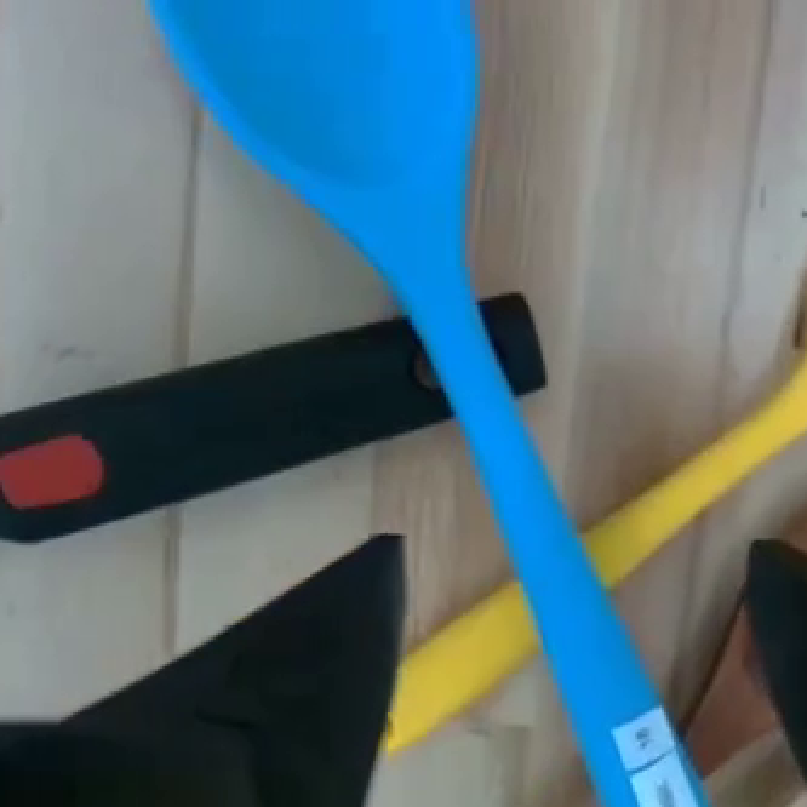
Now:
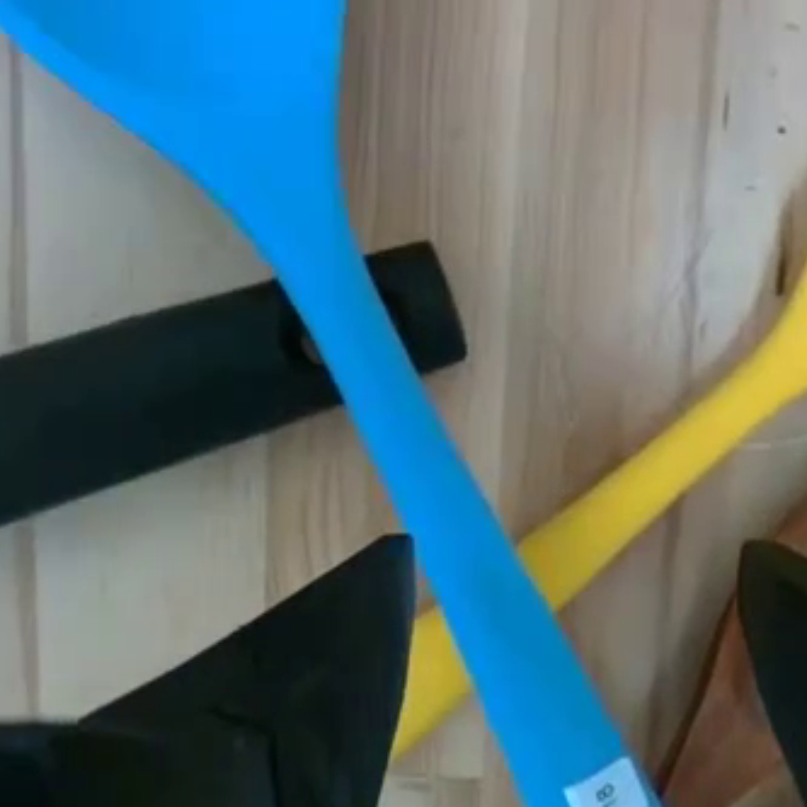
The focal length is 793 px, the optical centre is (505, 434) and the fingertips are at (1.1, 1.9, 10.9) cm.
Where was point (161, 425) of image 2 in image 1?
[307, 432]
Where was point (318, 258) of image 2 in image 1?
[442, 303]
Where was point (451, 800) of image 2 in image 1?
[507, 744]
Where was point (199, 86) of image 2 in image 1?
[366, 177]
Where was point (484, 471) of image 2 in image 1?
[557, 476]
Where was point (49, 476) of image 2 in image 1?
[220, 467]
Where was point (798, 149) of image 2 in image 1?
out of view
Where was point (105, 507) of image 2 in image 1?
[242, 494]
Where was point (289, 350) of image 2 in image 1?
[410, 375]
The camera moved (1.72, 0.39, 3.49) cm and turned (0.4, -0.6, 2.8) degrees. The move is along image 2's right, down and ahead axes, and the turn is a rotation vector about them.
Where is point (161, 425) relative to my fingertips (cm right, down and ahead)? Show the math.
In image 1: (307, 432)
Lens distortion: small
Corrected for the turn = (307, 432) rotated by (-0.4, 0.6, -2.8) degrees = (316, 447)
Parallax in x = 316 - 161 = 155 px
Pixels from centre = 316 - 505 = -189 px
Depth = (focal length * move right - pixels from centre * move ahead) / parallax = (793 * 1.72 - (-189) * 3.49) / 155 = (1363.96 - (-659.61)) / 155 = 2023.57 / 155 = 13.1 cm
Right of the camera = (x - centre x) * depth / focal length = (161 - 505) * 13.1 / 793 = -5.7 cm
Down from the camera = (y - centre y) * depth / focal length = (425 - 434) * 13.1 / 793 = -0.1 cm
From the fingertips = (right, down, depth) - fingertips = (-5.7, -0.1, 13.1) - (1.1, 1.9, 10.9) = (-6.8, -2.0, 2.2) cm
Between the fingers? no
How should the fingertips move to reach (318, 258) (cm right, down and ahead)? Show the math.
In image 1: (442, 303)
Lens distortion: small
Corrected for the turn = (442, 303) rotated by (-0.4, 0.6, -2.8) degrees = (444, 312)
Parallax in x = 444 - 318 = 126 px
Pixels from centre = 444 - 505 = -61 px
Depth = (focal length * move right - pixels from centre * move ahead) / parallax = (793 * 1.72 - (-61) * 3.49) / 126 = (1363.96 - (-212.89)) / 126 = 1576.85 / 126 = 12.5 cm
Right of the camera = (x - centre x) * depth / focal length = (318 - 505) * 12.5 / 793 = -2.9 cm
Down from the camera = (y - centre y) * depth / focal length = (258 - 434) * 12.5 / 793 = -2.8 cm
From the fingertips = (right, down, depth) - fingertips = (-2.9, -2.8, 12.5) - (1.1, 1.9, 10.9) = (-4.0, -4.7, 1.6) cm
Between the fingers? no
